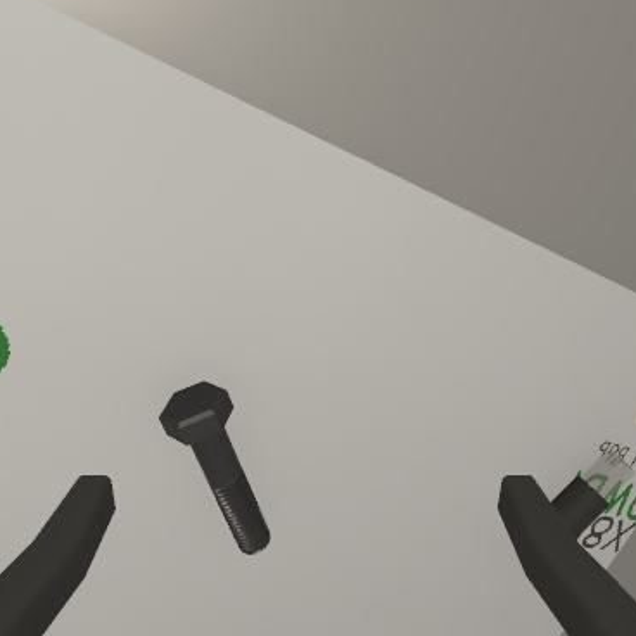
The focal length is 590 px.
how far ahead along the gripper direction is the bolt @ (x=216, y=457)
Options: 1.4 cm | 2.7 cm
2.7 cm
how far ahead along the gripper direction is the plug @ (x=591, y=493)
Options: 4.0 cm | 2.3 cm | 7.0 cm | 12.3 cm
7.0 cm
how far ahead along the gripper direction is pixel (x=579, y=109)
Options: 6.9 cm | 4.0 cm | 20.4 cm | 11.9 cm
6.9 cm
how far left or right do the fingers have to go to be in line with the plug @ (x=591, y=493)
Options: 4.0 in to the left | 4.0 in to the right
4.0 in to the right
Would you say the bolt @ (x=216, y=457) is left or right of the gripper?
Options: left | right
left
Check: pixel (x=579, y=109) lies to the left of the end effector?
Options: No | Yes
No
